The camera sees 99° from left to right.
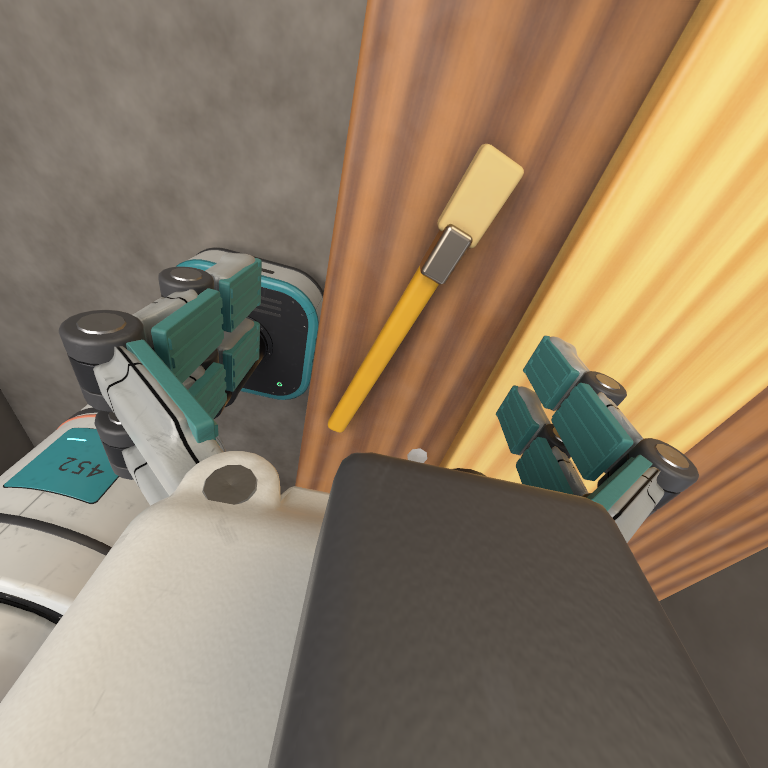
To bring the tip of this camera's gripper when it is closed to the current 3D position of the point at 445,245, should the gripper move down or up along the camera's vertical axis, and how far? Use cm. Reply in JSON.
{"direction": "up", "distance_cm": 10.5}

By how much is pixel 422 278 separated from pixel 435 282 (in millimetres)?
16

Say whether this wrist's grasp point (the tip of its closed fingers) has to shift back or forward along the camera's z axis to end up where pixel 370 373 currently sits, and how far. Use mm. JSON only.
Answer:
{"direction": "forward", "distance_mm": 244}

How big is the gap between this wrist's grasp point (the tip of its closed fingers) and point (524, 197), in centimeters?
23.8

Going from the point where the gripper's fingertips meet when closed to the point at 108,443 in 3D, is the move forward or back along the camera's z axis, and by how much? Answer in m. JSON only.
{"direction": "back", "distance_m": 0.062}

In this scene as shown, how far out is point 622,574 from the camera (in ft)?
0.099

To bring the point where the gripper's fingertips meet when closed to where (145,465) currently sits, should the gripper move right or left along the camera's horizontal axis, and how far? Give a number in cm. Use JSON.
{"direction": "left", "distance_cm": 6.7}

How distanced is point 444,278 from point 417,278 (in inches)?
1.14

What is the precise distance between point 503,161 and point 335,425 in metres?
0.340

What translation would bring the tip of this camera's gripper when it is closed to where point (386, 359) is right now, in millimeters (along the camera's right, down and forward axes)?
(-2, -11, 231)

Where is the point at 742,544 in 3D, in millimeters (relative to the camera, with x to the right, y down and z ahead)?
(642, 288, 587)

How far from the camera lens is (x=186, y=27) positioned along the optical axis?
31.30 inches

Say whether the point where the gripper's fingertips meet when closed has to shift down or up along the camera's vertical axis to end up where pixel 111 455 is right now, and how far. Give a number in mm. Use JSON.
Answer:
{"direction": "down", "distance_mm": 37}

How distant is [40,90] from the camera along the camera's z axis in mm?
886

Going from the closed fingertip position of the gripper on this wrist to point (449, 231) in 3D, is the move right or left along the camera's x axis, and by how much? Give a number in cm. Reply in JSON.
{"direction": "right", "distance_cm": 5.2}

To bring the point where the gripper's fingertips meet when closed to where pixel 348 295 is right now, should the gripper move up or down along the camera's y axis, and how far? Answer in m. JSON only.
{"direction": "up", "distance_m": 0.079}

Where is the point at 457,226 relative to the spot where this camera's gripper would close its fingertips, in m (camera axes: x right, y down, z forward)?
(0.059, -0.120, 0.137)

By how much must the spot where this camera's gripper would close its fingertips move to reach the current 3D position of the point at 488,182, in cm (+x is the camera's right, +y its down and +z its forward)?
(8.0, -14.6, 11.6)

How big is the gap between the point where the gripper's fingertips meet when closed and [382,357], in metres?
0.230

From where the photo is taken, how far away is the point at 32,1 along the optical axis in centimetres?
78.6
